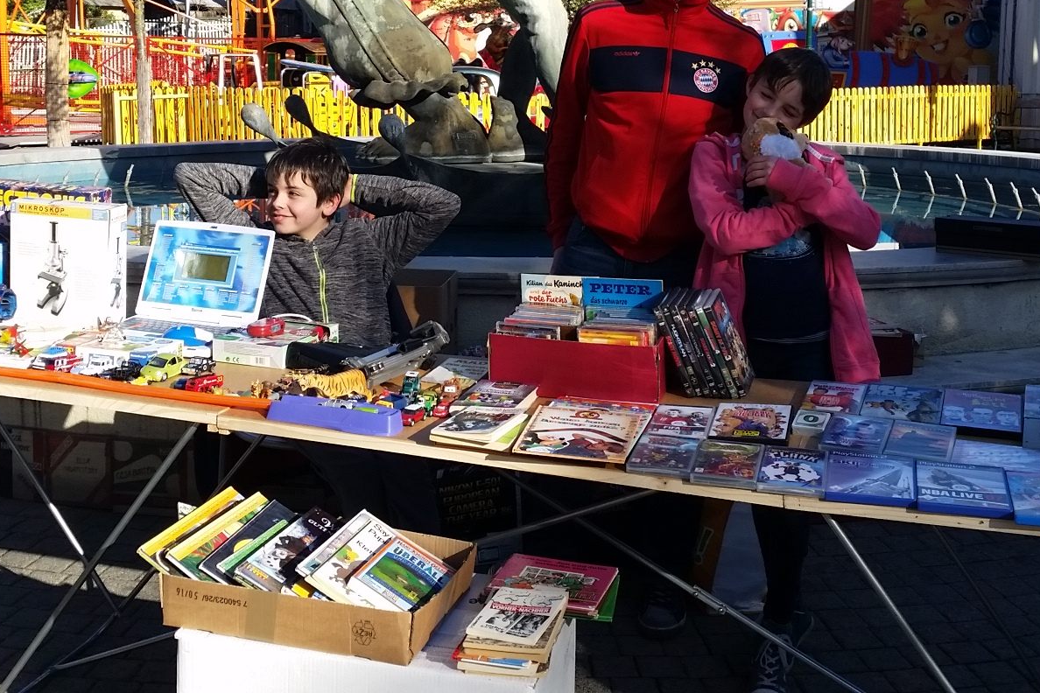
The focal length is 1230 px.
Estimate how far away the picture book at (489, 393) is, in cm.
290.6
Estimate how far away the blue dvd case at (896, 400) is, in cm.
295.1
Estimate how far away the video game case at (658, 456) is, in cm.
254.9
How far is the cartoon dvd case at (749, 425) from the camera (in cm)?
274.8
